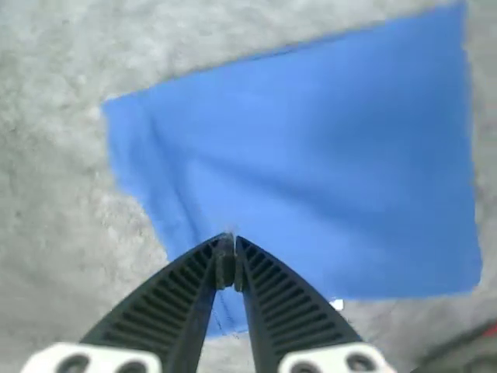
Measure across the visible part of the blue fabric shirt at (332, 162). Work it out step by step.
Physical span ≈ 19.5 cm
Endpoints: (121, 187), (470, 146)
Span in the image = √((470 − 121)² + (187 − 146)²) = 351 px
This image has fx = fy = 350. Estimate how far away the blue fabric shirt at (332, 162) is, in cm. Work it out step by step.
Distance from the camera = focal length × physical span ÷ span in the image = 350 × 19.5 ÷ 351 = 19.4 cm
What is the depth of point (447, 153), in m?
0.193
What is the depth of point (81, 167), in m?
0.196
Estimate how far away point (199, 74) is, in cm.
17.8
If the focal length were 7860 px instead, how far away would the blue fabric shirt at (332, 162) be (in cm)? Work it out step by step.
Distance from the camera = focal length × physical span ÷ span in the image = 7860 × 19.5 ÷ 351 = 436.7 cm
